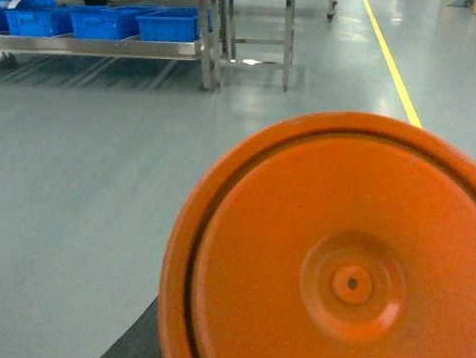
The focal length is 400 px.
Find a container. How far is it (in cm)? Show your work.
Location: (184, 24)
Edges: (140, 25), (197, 25)
Size in the image = 197 - 140 = 57 px
Real size ~ 34.8 cm
Depth = focal length * real size / size in the image = 400 * 34.8 / 57 = 244.2 cm
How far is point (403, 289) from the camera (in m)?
0.072
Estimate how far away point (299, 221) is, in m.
0.075
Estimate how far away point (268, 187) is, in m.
0.074
